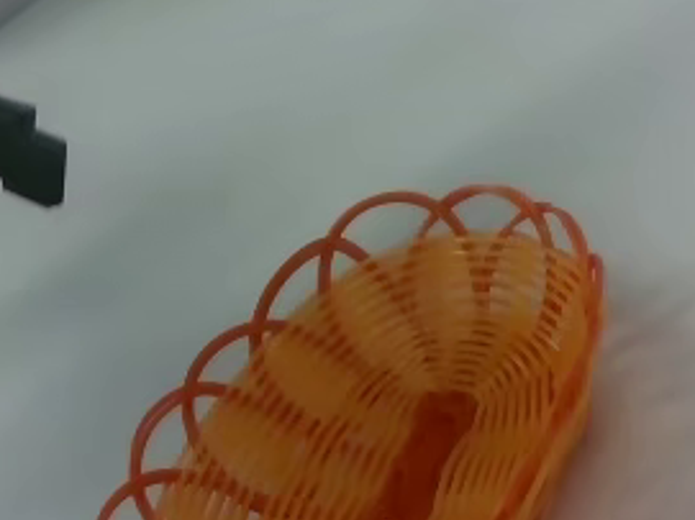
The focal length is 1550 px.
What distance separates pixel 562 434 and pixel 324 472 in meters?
0.099

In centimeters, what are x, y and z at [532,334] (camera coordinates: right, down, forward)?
(6.1, 2.5, 51.9)

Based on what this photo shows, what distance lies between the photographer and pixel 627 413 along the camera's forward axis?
0.511 meters

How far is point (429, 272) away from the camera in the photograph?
1.807ft

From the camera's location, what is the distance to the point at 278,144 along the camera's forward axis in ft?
2.403

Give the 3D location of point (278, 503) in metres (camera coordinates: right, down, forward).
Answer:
(-0.024, 0.083, 0.529)

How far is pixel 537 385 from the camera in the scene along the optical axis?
50.1cm

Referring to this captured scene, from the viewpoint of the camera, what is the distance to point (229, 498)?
0.532m

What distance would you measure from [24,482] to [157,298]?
0.104m

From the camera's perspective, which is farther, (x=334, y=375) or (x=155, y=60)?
(x=155, y=60)

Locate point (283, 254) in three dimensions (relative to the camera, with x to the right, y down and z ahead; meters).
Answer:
(-0.027, -0.002, 0.666)

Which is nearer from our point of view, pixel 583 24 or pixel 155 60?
pixel 583 24

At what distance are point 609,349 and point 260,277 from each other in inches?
7.06

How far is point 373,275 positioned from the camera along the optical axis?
21.95 inches

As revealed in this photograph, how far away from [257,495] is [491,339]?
96 millimetres

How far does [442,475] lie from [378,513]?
2.5 centimetres

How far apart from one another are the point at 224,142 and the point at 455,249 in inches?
9.44

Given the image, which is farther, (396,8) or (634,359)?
(396,8)

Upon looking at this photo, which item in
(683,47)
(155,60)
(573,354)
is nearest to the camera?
(573,354)

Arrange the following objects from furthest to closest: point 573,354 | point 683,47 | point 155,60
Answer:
point 155,60, point 683,47, point 573,354

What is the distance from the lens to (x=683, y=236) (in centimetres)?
55.6

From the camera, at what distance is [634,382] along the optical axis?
0.519 m

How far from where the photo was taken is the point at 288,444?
0.541 m
